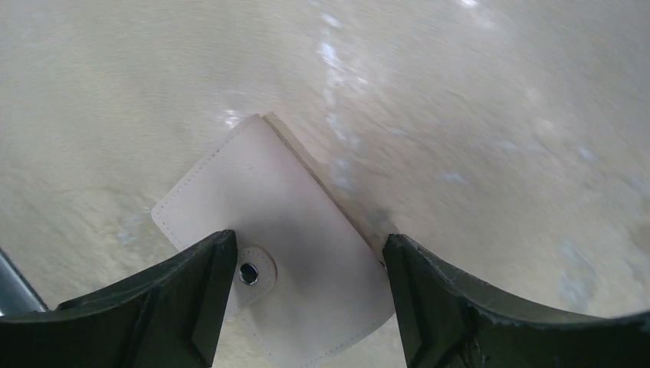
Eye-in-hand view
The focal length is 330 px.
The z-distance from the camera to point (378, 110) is 0.138 m.
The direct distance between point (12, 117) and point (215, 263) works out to 0.154 m.
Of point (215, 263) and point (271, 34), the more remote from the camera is point (271, 34).
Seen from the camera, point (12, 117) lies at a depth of 0.175 m.
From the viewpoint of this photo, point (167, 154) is 0.162 m away.
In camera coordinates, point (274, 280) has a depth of 0.148 m.
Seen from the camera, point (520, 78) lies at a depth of 0.126 m.
